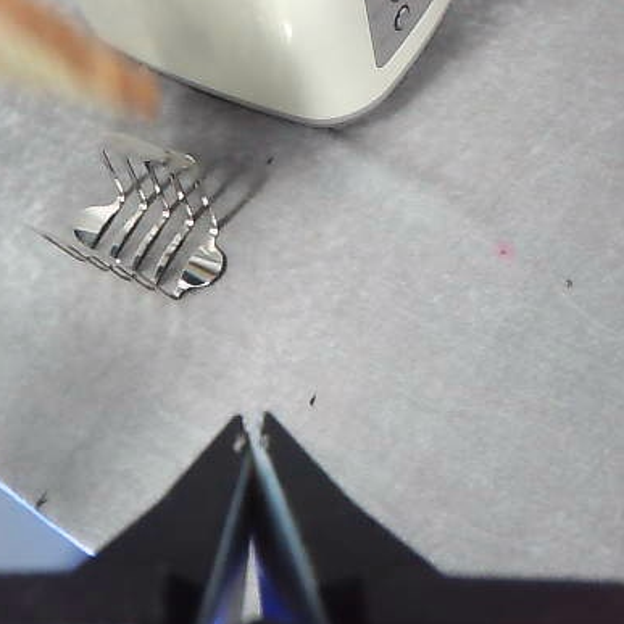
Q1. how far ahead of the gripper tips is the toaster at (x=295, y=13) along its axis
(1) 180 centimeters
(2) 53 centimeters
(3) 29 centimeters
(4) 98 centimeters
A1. 3

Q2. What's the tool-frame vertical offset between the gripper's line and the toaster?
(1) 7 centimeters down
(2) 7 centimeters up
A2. 2

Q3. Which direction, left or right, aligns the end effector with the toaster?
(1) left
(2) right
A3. 2

